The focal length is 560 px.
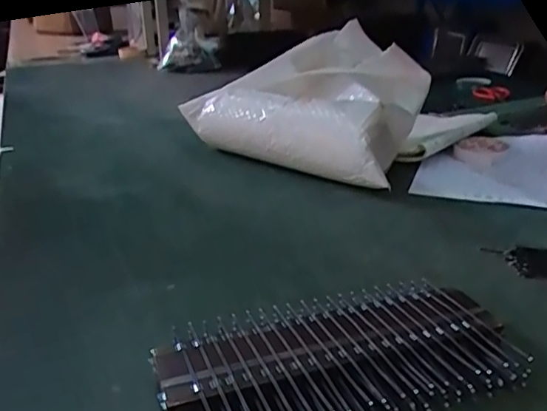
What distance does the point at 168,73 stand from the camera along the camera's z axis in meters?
1.66

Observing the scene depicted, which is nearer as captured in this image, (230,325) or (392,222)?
(230,325)

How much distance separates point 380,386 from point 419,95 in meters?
0.57

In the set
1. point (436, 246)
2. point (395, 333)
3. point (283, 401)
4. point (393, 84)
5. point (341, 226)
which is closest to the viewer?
point (283, 401)

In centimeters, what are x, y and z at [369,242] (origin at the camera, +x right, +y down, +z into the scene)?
(11.4, 4.3, 66.6)

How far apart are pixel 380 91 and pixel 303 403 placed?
600mm

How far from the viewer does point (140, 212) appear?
2.868ft

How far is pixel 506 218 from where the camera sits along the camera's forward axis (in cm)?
70.3

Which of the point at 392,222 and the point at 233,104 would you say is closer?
the point at 392,222

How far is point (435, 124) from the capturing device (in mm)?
1062

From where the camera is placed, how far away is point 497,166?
86.6cm

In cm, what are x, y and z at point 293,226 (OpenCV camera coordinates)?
(2.6, 2.7, 71.1)

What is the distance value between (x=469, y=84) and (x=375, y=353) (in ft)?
3.49

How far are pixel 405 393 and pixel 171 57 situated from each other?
140.0cm

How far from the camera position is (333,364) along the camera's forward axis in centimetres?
40.6

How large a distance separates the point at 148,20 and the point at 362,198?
4.945ft

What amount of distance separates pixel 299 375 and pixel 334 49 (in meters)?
0.64

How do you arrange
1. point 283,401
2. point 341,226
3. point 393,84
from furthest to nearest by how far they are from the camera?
1. point 393,84
2. point 341,226
3. point 283,401

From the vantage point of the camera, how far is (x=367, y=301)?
48.4 centimetres

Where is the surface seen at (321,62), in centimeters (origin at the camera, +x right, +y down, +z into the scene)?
(8.2, -24.3, 95.4)

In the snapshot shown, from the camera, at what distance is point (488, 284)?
0.55m

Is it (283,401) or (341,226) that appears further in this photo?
(341,226)

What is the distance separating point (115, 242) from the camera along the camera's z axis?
878mm
